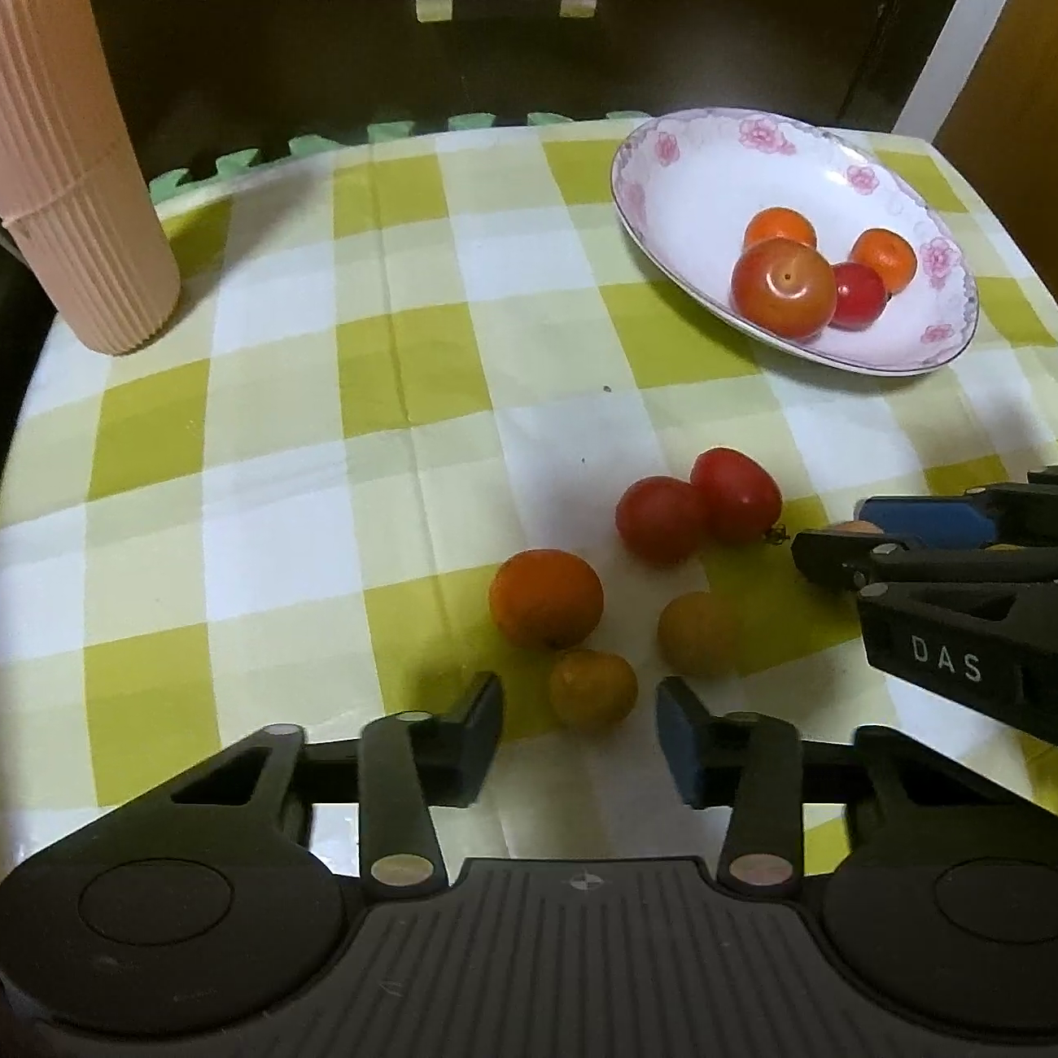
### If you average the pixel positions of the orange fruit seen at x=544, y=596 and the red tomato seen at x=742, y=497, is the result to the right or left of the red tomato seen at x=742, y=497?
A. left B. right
A. left

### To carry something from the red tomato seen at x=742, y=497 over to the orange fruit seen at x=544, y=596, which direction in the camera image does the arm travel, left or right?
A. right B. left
B. left

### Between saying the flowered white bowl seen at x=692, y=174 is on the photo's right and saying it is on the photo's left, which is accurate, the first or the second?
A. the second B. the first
B. the first

